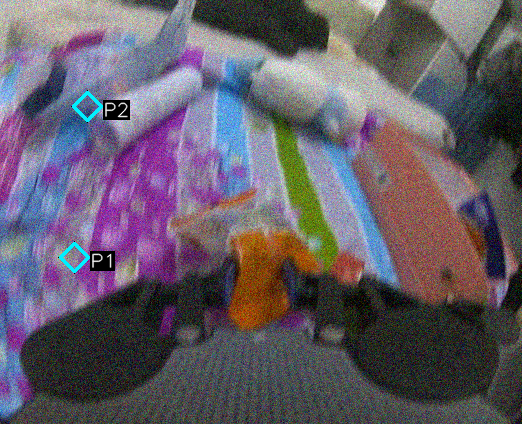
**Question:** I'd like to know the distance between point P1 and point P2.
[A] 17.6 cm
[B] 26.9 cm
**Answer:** [A] 17.6 cm

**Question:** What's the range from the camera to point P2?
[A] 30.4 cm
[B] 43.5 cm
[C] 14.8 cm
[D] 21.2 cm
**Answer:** [D] 21.2 cm

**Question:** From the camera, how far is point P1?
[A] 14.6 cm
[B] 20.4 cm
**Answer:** [A] 14.6 cm

